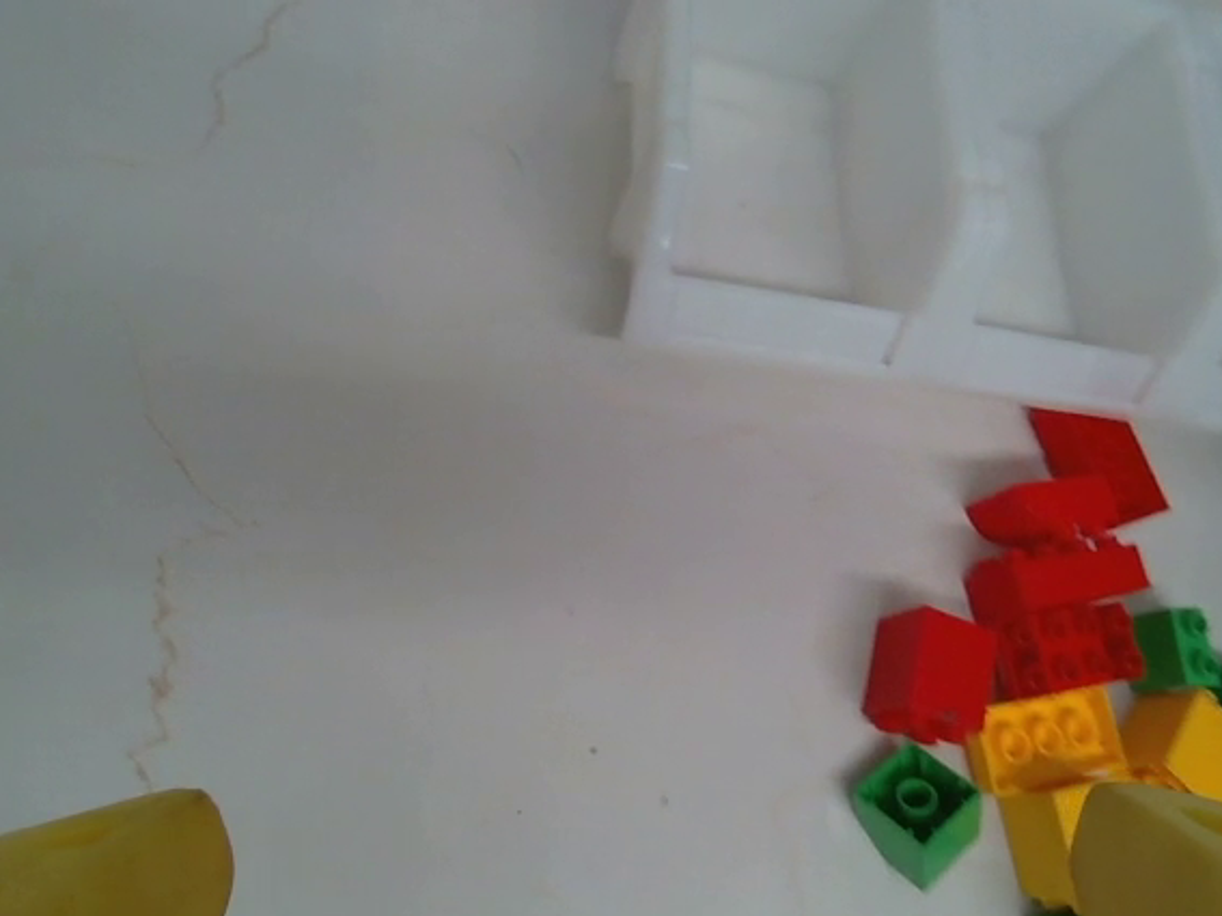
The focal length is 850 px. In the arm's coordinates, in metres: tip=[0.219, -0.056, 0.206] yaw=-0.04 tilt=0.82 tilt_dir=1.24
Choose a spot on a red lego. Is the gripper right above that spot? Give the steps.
Red lego: pixel (927, 695)
Spot straight below the gripper: (469, 812)
Offset right in the picture ~ 0.150 m
Offset up in the picture ~ 0.037 m
Picture right, in the arm's axes = (cos(yaw), sin(yaw)) = (cos(-0.04), sin(-0.04)) = (0.999, -0.040)
Picture up, in the arm's axes = (-sin(yaw), cos(yaw)) = (0.040, 0.999)
Move = offset right * picture right + offset up * picture up = 0.150 * (0.999, -0.040) + 0.037 * (0.040, 0.999) = (0.151, 0.031) m
Goal = tip + move = (0.219, -0.056) + (0.151, 0.031) = (0.370, -0.025) m
Length of the move = sqrt(0.151**2 + 0.031**2) = 0.154 m
Lined up (within 0.02 m)? 0.154 >= 0.02, so no
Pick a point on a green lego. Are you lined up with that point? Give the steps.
Green lego: pixel (919, 809)
Spot straight below the gripper: (469, 812)
Offset right in the picture ~ 0.149 m
Offset up in the picture ~ 0.000 m
Picture right, in the arm's axes = (cos(yaw), sin(yaw)) = (cos(-0.04), sin(-0.04)) = (0.999, -0.040)
Picture up, in the arm's axes = (-sin(yaw), cos(yaw)) = (0.040, 0.999)
Move = offset right * picture right + offset up * picture up = 0.149 * (0.999, -0.040) + 0.000 * (0.040, 0.999) = (0.149, -0.006) m
Goal = tip + move = (0.219, -0.056) + (0.149, -0.006) = (0.368, -0.062) m
Length of the move = sqrt(0.149**2 + (-0.006)**2) = 0.149 m
Lined up (within 0.02 m)? 0.149 >= 0.02, so no
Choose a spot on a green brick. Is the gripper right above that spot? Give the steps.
Green brick: pixel (1173, 636)
Spot straight below the gripper: (469, 812)
Offset right in the picture ~ 0.269 m
Offset up in the picture ~ 0.063 m
Picture right, in the arm's axes = (cos(yaw), sin(yaw)) = (cos(-0.04), sin(-0.04)) = (0.999, -0.040)
Picture up, in the arm's axes = (-sin(yaw), cos(yaw)) = (0.040, 0.999)
Move = offset right * picture right + offset up * picture up = 0.269 * (0.999, -0.040) + 0.063 * (0.040, 0.999) = (0.271, 0.052) m
Goal = tip + move = (0.219, -0.056) + (0.271, 0.052) = (0.490, -0.004) m
Length of the move = sqrt(0.271**2 + 0.052**2) = 0.276 m
Lined up (within 0.02 m)? 0.276 >= 0.02, so no
